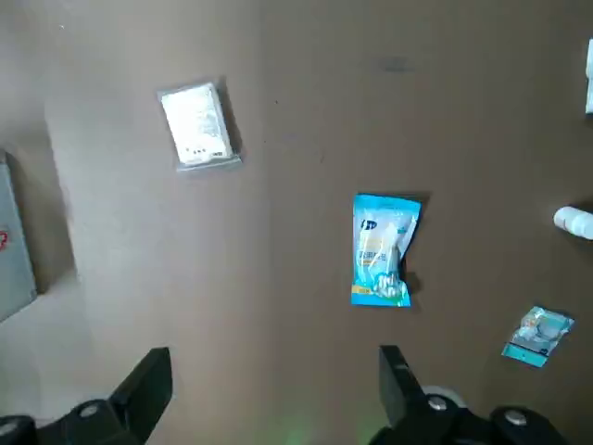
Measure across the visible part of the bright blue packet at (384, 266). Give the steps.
True span ≈ 17.3 cm
Edge pixels: (383, 306), (388, 195)
Span in pixels = √((388 - 383)² + (306 - 195)²) = 111 px
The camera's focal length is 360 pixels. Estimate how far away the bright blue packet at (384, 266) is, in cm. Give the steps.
Depth = focal length · true span / span in pixels = 360 · 17.3 / 111 = 56.1 cm
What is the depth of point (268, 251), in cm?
55.6
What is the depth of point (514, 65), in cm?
46.3
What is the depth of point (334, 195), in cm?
52.5
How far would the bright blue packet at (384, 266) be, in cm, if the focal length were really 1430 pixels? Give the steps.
Depth = focal length · true span / span in pixels = 1430 · 17.3 / 111 = 222.9 cm
